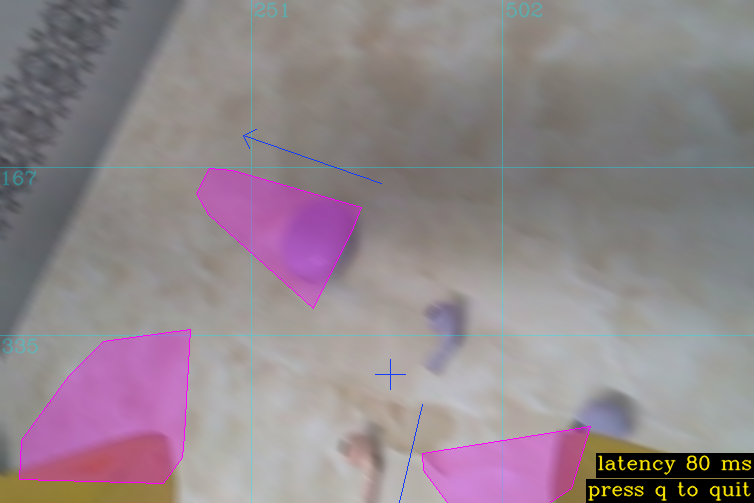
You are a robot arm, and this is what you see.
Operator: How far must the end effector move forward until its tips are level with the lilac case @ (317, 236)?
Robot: About 247 mm.
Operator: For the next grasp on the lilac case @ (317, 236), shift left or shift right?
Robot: Left.
